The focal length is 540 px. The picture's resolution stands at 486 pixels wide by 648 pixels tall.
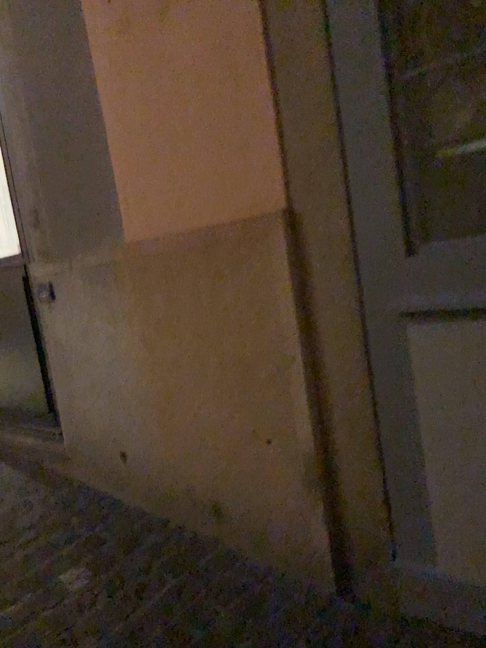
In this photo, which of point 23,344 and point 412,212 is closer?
point 412,212

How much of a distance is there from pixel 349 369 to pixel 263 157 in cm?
62

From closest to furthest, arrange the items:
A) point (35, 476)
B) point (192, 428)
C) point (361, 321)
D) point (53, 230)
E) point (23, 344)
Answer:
1. point (361, 321)
2. point (192, 428)
3. point (53, 230)
4. point (35, 476)
5. point (23, 344)

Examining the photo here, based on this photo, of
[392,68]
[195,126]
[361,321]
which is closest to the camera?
[392,68]

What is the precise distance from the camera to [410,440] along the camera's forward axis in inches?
53.5

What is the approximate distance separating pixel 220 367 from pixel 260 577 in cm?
64

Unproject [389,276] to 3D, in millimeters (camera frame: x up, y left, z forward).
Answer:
(99, -359, 1308)

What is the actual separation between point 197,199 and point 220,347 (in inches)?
17.9

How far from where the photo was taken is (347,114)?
1293 millimetres

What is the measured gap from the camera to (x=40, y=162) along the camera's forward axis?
218 cm

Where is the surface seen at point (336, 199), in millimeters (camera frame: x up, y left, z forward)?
(294, -238, 1353)

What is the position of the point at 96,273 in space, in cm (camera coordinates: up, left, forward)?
(16, 55, 202)

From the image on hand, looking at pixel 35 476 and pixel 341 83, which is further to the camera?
pixel 35 476

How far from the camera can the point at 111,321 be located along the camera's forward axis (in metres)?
2.01

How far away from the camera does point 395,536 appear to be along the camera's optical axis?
1436 millimetres

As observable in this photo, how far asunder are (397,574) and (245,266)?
3.07 ft

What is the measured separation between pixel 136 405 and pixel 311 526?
0.79 metres

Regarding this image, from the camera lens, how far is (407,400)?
1.34 metres

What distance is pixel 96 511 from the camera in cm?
205

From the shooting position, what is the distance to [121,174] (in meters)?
1.84

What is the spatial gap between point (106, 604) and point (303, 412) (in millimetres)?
802

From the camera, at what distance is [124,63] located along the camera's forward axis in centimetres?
173

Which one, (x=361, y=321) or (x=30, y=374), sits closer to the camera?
(x=361, y=321)
